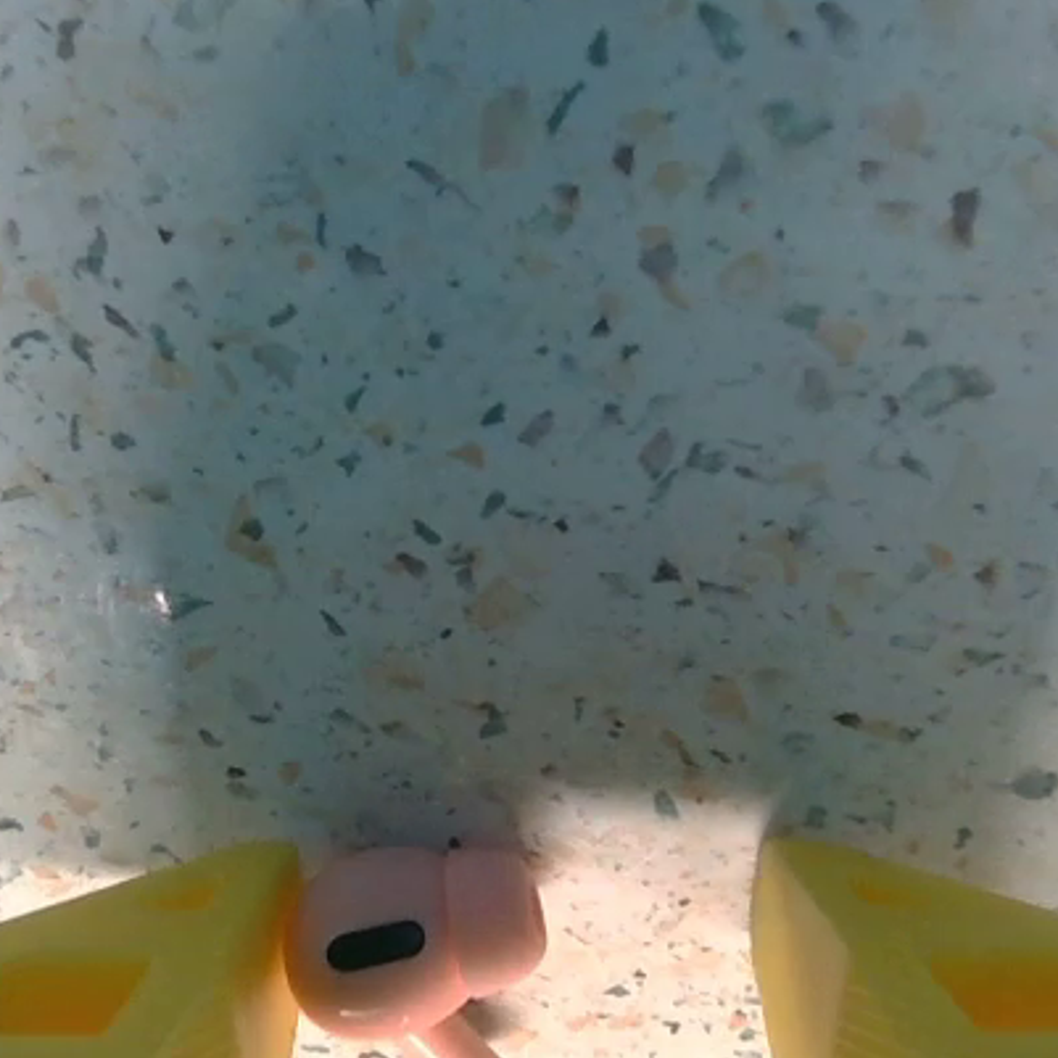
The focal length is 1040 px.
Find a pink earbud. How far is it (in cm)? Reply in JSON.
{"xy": [410, 932], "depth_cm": 8.5}
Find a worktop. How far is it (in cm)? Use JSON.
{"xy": [536, 344], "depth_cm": 7.4}
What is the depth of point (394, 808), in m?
0.092
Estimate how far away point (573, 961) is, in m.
0.098
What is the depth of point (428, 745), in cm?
8.9
